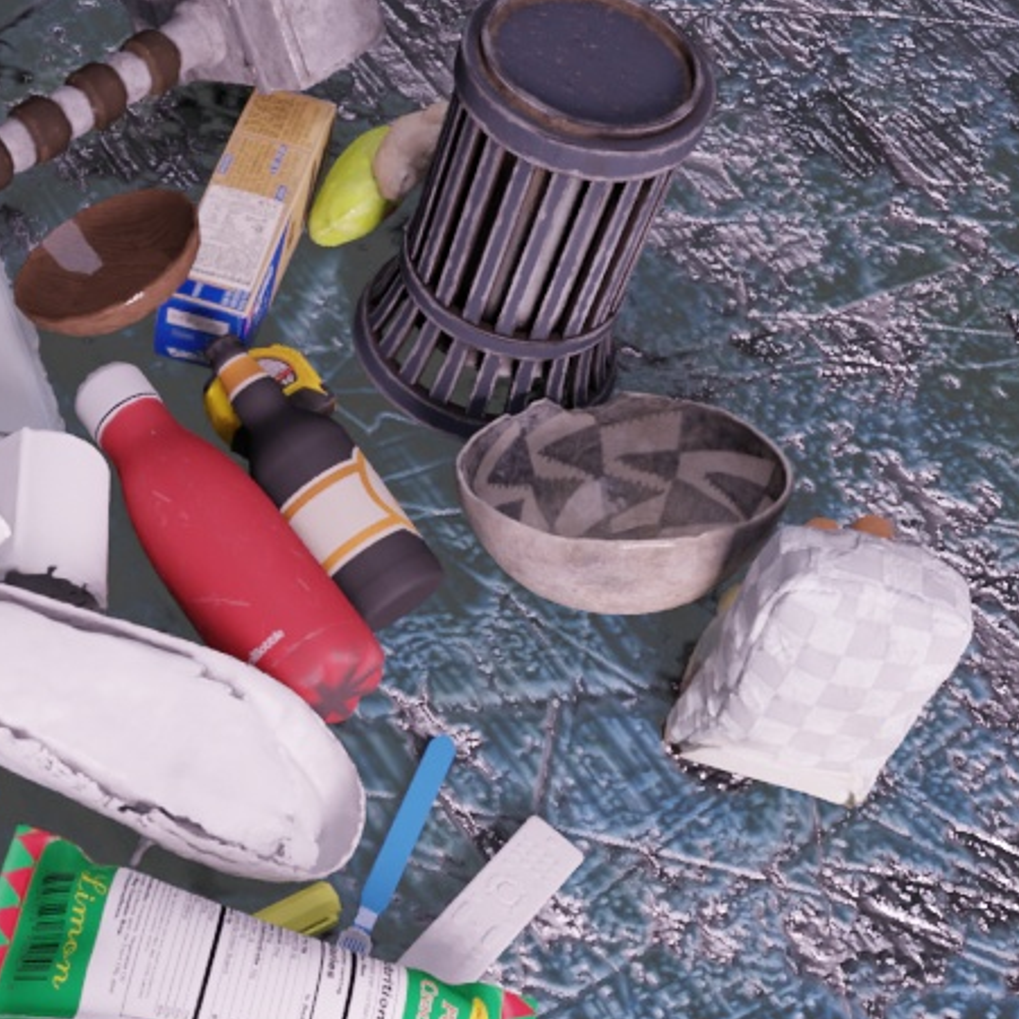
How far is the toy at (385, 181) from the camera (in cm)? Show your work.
Edge pixels: (444, 101), (316, 244)
Physical span ~ 11.9 cm
Span in pixels = sqrt((444 - 316)**2 + (244 - 101)**2) = 192 px
Focal length ~ 2070 px
Depth = focal length * physical span / span in pixels = 2070 * 11.9 / 192 = 128.3 cm
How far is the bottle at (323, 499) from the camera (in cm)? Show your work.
Edge pixels: (221, 339), (420, 605)
Physical span ~ 18.0 cm
Span in pixels = sqrt((420 - 221)**2 + (605 - 339)**2) = 332 px
Depth = focal length * physical span / span in pixels = 2070 * 18.0 / 332 = 112.2 cm
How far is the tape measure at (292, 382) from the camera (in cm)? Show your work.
Edge pixels: (209, 421), (308, 358)
Physical span ~ 6.7 cm
Span in pixels = sqrt((308 - 209)**2 + (421 - 358)**2) = 117 px
Depth = focal length * physical span / span in pixels = 2070 * 6.7 / 117 = 118.5 cm
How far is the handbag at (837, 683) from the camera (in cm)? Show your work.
Edge pixels: (892, 540), (745, 779)
Physical span ~ 14.3 cm
Span in pixels = sqrt((892 - 745)**2 + (779 - 540)**2) = 281 px
Depth = focal length * physical span / span in pixels = 2070 * 14.3 / 281 = 105.3 cm
